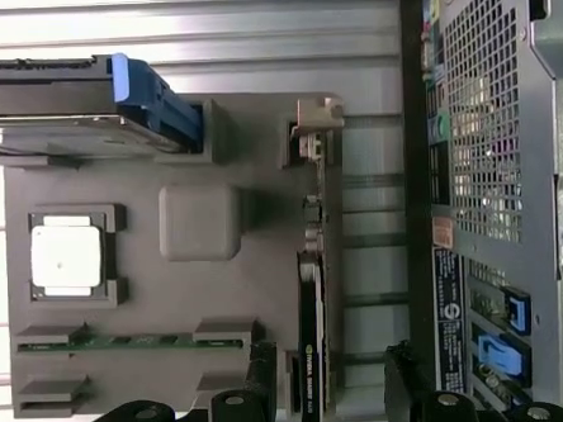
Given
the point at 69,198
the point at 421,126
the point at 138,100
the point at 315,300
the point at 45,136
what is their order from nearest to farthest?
the point at 138,100 < the point at 45,136 < the point at 315,300 < the point at 421,126 < the point at 69,198

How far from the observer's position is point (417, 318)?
31.5cm

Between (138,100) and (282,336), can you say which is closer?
(138,100)

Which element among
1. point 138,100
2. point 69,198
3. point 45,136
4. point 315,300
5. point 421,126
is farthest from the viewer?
point 69,198

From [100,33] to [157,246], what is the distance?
5.74 inches

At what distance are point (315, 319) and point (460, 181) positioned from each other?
104 millimetres

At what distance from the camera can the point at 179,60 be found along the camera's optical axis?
1.092ft

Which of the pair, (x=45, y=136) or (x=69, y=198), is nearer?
(x=45, y=136)

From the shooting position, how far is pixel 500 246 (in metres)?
0.21

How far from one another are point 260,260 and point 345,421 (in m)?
0.12

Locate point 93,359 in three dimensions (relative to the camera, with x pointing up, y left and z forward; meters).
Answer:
(-0.097, 0.123, 0.333)

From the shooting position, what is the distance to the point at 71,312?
33.1cm

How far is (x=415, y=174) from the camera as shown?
0.31 m

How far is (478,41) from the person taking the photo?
0.738 feet

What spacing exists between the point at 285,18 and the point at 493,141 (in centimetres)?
17.7

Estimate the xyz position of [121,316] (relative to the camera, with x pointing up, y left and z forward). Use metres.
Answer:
(-0.069, 0.105, 0.333)

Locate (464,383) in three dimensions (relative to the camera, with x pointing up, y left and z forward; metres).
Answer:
(-0.111, -0.118, 0.314)

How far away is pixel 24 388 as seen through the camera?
1.058 feet

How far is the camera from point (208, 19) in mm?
331

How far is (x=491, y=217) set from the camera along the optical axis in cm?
21.8

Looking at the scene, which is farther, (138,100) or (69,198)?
(69,198)

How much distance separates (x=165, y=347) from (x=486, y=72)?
236 millimetres

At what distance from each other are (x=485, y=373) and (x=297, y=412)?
12.1 centimetres
